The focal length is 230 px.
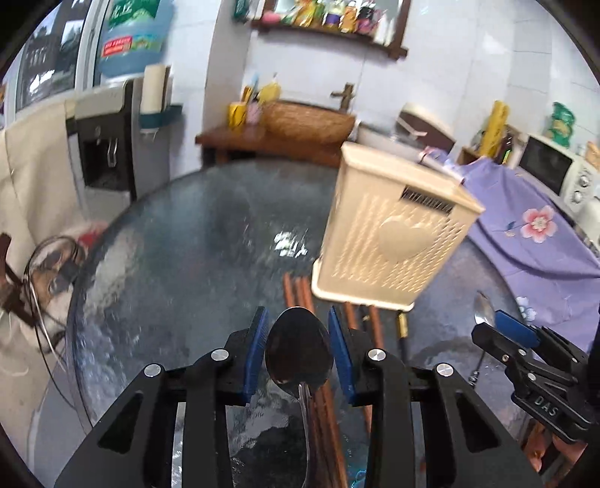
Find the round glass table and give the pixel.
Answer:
(188,263)

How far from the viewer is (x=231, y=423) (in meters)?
0.140

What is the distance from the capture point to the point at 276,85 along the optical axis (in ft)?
2.980

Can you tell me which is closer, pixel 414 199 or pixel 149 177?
pixel 414 199

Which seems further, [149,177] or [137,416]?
[149,177]

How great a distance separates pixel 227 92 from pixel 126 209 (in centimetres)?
83.9

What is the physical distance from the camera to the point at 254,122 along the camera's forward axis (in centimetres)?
96.7

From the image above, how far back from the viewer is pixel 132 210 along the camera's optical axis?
1.042ft

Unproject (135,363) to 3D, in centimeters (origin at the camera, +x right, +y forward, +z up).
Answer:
(-15.1, 15.3, -10.1)

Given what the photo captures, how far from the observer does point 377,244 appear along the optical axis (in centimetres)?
20.3

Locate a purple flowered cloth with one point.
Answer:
(525, 225)

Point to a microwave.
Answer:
[551,165]

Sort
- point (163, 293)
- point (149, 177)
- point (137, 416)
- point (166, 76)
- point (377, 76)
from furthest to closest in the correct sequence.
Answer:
point (377, 76), point (149, 177), point (166, 76), point (163, 293), point (137, 416)

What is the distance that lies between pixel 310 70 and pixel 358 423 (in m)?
1.283

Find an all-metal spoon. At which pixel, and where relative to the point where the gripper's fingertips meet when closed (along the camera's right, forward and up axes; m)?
(298, 353), offset (0.000, -0.019, -0.018)

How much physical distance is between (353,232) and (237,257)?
154 mm

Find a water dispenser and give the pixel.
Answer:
[105, 150]

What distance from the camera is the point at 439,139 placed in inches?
31.93

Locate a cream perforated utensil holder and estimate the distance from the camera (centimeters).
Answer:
(394, 233), 19.2 centimeters

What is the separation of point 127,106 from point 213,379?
819mm

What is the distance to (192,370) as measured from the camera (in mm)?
67

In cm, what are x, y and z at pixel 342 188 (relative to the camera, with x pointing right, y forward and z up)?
(3.6, 18.6, 5.4)

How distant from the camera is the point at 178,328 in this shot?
194mm
